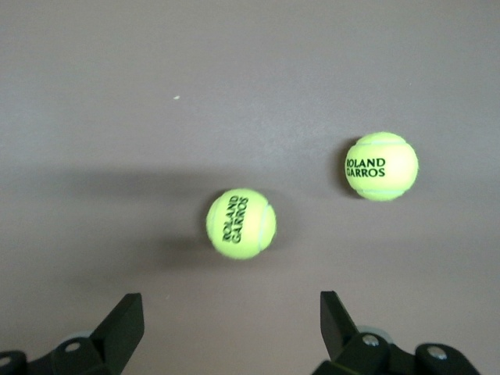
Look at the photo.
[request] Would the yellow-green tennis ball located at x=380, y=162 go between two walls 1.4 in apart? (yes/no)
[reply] no
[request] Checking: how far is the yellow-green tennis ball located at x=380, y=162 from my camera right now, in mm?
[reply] 277 mm from the camera.
